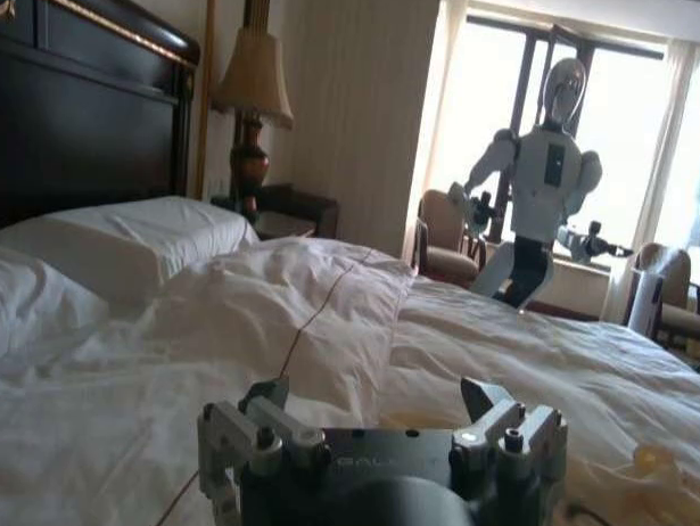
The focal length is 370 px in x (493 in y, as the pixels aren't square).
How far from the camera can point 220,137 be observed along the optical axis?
2109 mm

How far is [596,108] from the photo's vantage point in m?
4.094

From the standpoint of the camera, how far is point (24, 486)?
37.3 centimetres

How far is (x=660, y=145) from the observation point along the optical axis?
12.589 feet

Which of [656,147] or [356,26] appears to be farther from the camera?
[656,147]

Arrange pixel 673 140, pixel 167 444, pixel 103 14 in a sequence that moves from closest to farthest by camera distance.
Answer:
pixel 167 444
pixel 103 14
pixel 673 140

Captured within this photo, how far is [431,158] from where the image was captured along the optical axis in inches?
168.13

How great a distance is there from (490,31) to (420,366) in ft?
13.841

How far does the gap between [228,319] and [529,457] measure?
0.671 meters

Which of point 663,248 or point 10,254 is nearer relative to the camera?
point 10,254

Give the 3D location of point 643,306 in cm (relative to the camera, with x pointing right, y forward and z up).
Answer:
(245.2, 300.9, -27.4)

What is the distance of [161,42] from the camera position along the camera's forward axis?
1.489 m

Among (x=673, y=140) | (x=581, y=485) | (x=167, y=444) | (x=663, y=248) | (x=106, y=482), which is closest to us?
(x=106, y=482)

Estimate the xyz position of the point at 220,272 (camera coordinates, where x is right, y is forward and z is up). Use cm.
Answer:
(-31.4, 90.3, -1.7)

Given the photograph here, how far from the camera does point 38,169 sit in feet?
3.602

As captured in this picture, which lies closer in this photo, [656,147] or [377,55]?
[377,55]

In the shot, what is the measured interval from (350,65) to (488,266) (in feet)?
6.997

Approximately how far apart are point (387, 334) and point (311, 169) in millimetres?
2658

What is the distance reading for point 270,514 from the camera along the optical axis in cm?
11.8

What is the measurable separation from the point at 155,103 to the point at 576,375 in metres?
1.681

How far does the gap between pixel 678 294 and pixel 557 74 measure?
3.128m

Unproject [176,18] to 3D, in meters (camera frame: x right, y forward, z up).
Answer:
(-0.762, 1.643, 0.808)

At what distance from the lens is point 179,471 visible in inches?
16.16
